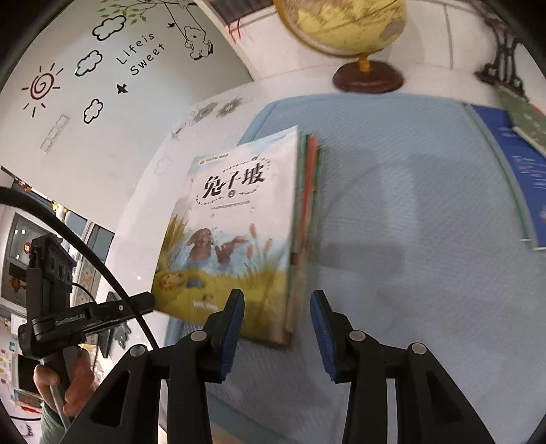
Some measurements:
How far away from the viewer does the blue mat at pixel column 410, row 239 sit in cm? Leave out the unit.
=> 16.0
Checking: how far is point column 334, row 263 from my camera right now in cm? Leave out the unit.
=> 18.5
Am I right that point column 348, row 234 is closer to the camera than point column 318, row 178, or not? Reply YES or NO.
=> YES.
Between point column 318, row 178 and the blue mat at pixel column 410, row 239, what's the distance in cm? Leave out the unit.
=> 11.6
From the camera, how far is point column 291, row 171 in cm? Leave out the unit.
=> 20.0
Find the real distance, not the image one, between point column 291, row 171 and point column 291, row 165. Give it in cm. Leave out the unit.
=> 0.8
